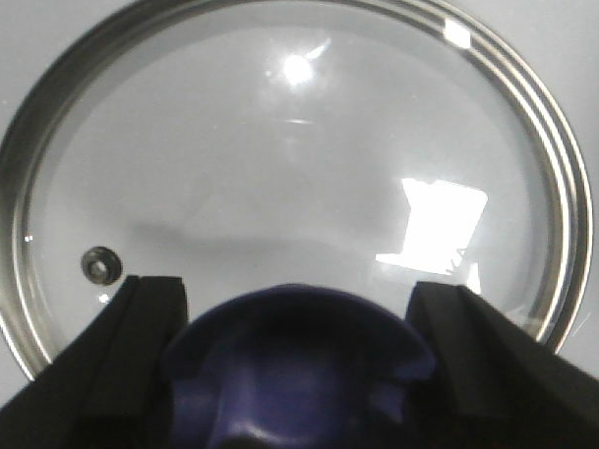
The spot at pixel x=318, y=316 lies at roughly 0.10 meters from the camera.
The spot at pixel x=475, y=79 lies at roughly 0.13 meters from the camera.
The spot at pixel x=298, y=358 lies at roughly 0.10 meters from the camera.
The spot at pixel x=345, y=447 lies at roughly 0.10 meters from the camera.
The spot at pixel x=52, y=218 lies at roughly 0.14 meters from the camera.
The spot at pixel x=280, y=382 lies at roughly 0.10 meters from the camera.
